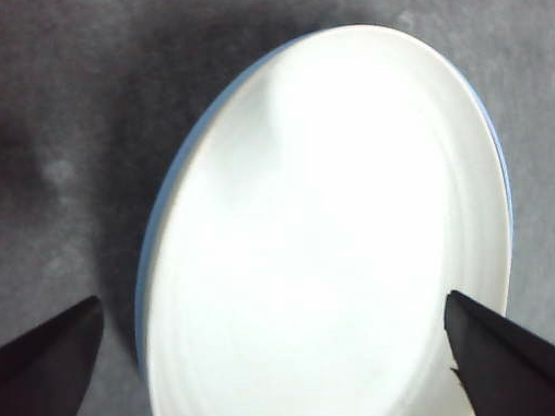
> What's the distance between point (411, 72) and point (82, 276), in centimetres? A rough figure will do. Just the number.
16
> the depth at point (82, 276), in centimetres? A rough figure will do. Just the number.
17
> Determine the distance from point (57, 282) to point (459, 293). Use centimetres. A rough figure will do. Just the number.
12
> Tell me which of point (411, 72) and point (256, 70) is more distant from the lens.
point (411, 72)
> How far would I have to move to get from point (256, 70) to point (23, 253) in a straight line, in centimetres? A rough figure will do. Just the number.
9
> Guess how far point (103, 42) is from the lens. Use centimetres. A rough figure will do. Just the number.
16
